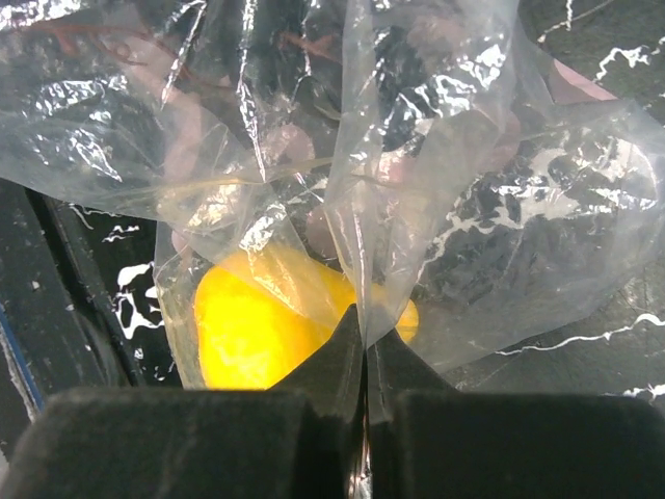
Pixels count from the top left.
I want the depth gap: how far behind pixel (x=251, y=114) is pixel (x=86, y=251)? I'd say 0.080m.
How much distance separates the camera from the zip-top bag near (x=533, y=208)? The zip-top bag near (x=533, y=208) sits about 0.172m away.
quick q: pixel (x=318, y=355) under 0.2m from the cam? Yes
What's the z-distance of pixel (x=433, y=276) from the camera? Around 0.185m.
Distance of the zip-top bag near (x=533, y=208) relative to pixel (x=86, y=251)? Approximately 0.248m.
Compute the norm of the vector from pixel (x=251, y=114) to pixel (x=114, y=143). Just about 0.069m.
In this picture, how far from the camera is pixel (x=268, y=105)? Estimated at 0.195m.
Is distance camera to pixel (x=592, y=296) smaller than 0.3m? Yes
